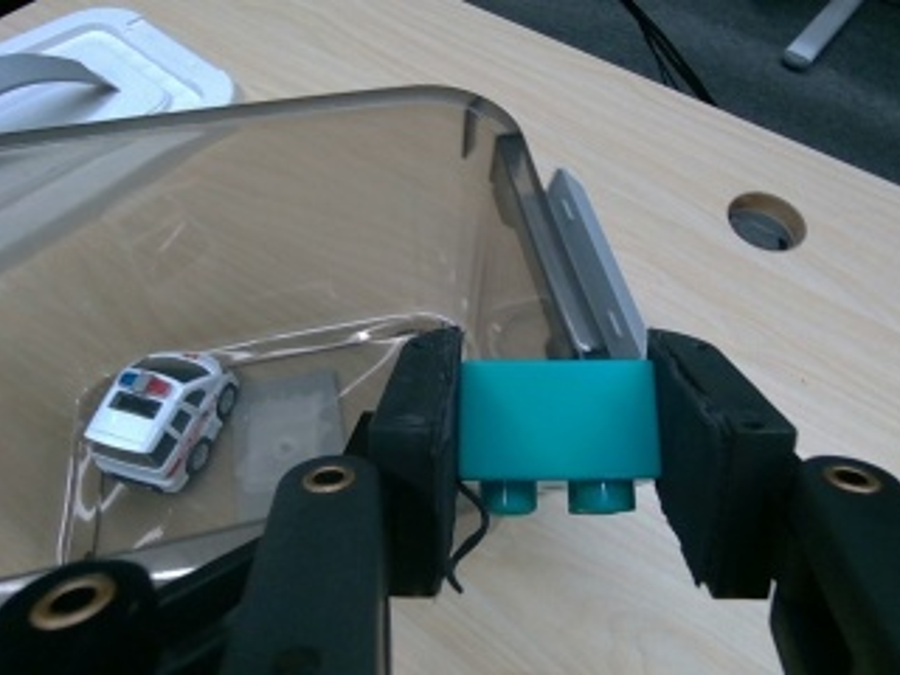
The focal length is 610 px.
In this photo, the way the toy police car must go, left or right, to reach the teal brick at <555, 417> is right.
the toy police car is the destination; in depth from the camera, the teal brick at <555, 417> goes farther
